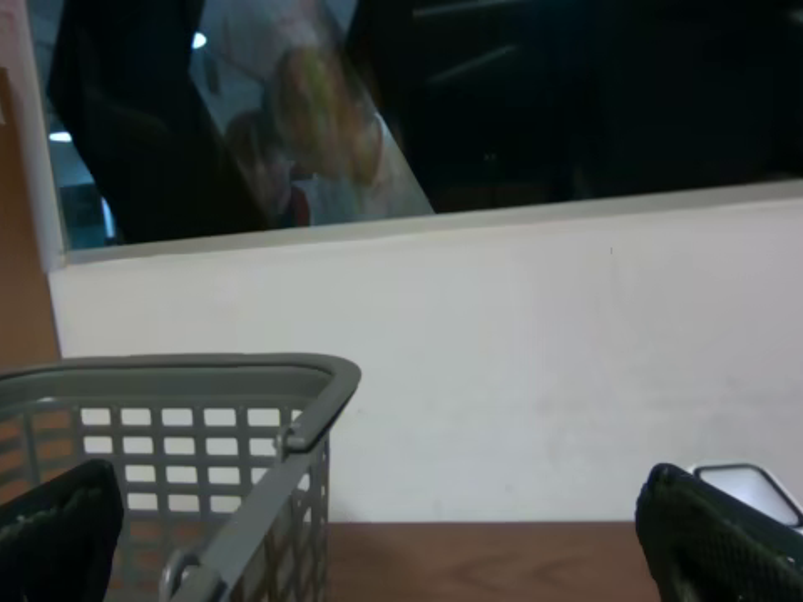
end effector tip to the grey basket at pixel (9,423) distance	43 cm.
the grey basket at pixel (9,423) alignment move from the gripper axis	Left 28 cm, down 19 cm.
